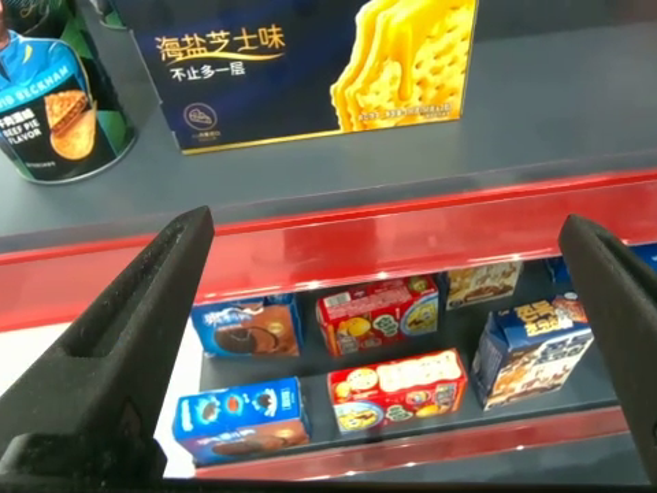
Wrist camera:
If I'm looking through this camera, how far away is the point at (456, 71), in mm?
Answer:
The camera is 203 millimeters from the point at (456, 71).
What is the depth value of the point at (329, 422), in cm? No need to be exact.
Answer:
I'd say 47 centimeters.
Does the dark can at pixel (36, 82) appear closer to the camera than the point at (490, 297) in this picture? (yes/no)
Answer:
Yes
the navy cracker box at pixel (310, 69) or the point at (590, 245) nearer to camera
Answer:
The closer one is the point at (590, 245).
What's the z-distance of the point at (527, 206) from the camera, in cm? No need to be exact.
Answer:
Around 19 centimeters.
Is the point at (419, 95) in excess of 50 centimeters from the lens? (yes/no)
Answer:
No
